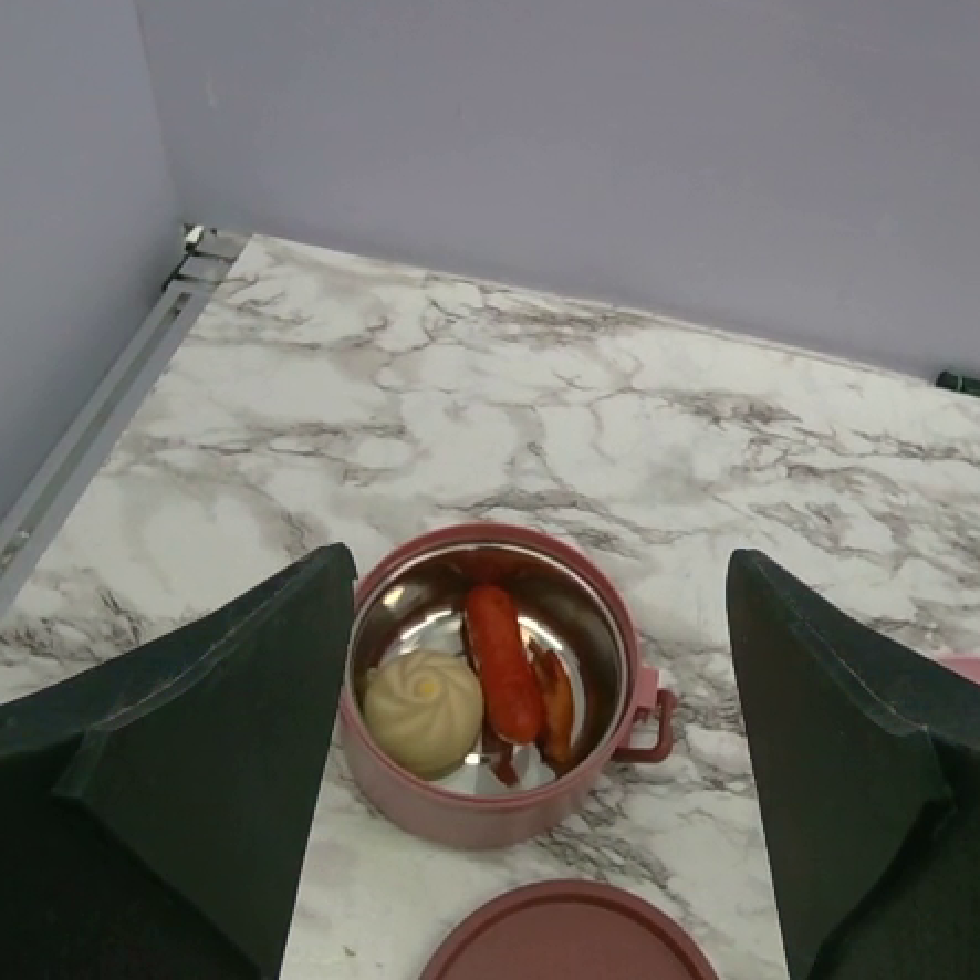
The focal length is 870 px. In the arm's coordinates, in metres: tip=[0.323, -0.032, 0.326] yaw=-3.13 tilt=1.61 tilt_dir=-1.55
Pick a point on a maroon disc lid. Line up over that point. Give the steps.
Maroon disc lid: at (558, 930)
Where the gripper would land: (430, 974)
Gap right in the image ~ 0.055 m
Gap up in the image ~ 0.019 m
Image right, in the arm's axes = (cos(yaw), sin(yaw)) = (cos(-3.13), sin(-3.13)) = (-1.000, -0.012)
Image up, in the arm's axes = (-sin(yaw), cos(yaw)) = (0.012, -1.000)
Move = gap right * image right + gap up * image up = 0.055 * (-1.000, -0.012) + 0.019 * (0.012, -1.000) = (-0.055, -0.020) m
New position = tip + move = (0.323, -0.032) + (-0.055, -0.020) = (0.268, -0.052) m
Length of the move = sqrt((-0.055)**2 + (-0.020)**2) = 0.059 m
Lined up before moving (within 0.02 m)? 0.059 >= 0.02, so no
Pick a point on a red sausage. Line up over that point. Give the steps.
Red sausage: at (494, 636)
Where the gripper would land: (430, 974)
Gap right in the image ~ 0.014 m
Gap up in the image ~ 0.150 m
Image right, in the arm's axes = (cos(yaw), sin(yaw)) = (cos(-3.13), sin(-3.13)) = (-1.000, -0.012)
Image up, in the arm's axes = (-sin(yaw), cos(yaw)) = (0.012, -1.000)
Move = gap right * image right + gap up * image up = 0.014 * (-1.000, -0.012) + 0.150 * (0.012, -1.000) = (-0.012, -0.150) m
New position = tip + move = (0.323, -0.032) + (-0.012, -0.150) = (0.311, -0.182) m
Length of the move = sqrt((-0.012)**2 + (-0.150)**2) = 0.150 m
Lined up before moving (within 0.02 m)? 0.150 >= 0.02, so no
